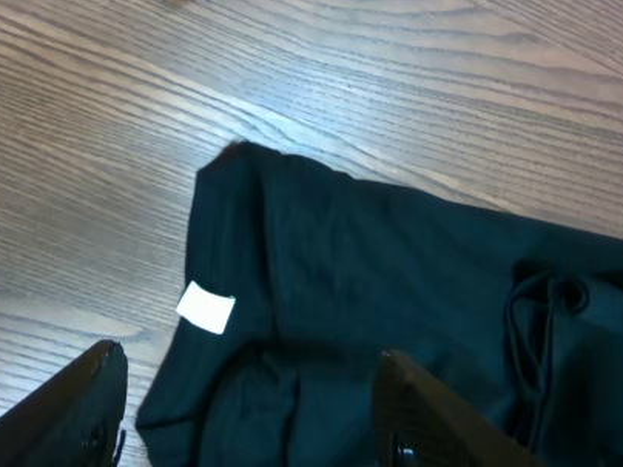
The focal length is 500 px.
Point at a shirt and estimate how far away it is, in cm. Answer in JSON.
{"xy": [421, 296], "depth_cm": 35.6}
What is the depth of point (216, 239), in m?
0.33
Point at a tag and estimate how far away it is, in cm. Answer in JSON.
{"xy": [207, 309], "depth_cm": 33.2}
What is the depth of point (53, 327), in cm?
31.7
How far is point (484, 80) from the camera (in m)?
0.36
